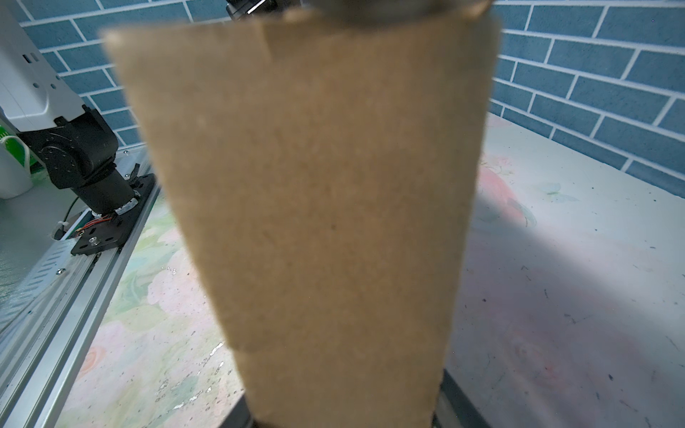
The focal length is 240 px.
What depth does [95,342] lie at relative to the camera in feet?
0.86

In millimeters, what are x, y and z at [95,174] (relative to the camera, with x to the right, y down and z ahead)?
(-393, -73, 374)

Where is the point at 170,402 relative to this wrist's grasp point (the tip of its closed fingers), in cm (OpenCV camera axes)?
(-15.7, 9.7, 11.8)

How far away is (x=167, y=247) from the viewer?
356mm

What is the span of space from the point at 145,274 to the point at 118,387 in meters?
0.14

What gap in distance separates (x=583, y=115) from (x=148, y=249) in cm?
72.7

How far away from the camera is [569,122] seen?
43.1 cm

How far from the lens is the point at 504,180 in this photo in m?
0.37

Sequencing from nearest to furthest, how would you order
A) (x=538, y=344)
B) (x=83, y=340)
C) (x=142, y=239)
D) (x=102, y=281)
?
(x=538, y=344) < (x=83, y=340) < (x=102, y=281) < (x=142, y=239)

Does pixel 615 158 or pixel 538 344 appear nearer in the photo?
pixel 538 344

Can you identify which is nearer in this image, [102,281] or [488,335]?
[488,335]

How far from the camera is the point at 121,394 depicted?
8.75 inches

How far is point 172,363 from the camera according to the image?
0.776 ft

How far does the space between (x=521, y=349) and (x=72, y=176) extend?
587mm

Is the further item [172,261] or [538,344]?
[172,261]

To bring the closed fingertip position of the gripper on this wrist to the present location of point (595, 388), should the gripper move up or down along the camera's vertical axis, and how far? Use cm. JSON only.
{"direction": "down", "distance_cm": 6.8}

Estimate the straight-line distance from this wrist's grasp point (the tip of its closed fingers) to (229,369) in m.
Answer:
0.19

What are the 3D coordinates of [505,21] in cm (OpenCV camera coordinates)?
(31.7, -38.6, 49.0)

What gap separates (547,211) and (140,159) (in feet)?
2.71

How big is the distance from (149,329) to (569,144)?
694 mm

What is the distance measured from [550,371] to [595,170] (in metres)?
0.33

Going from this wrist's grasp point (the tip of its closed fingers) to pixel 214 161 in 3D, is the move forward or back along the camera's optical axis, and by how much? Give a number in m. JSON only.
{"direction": "back", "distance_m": 0.051}

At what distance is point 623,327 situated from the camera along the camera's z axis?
0.697 feet

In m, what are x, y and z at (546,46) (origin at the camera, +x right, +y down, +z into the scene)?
(0.354, -0.299, 0.432)

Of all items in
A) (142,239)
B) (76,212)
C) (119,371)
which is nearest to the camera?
(119,371)

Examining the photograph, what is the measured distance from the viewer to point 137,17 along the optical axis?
0.52 meters

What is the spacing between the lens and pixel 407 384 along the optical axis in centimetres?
6.4
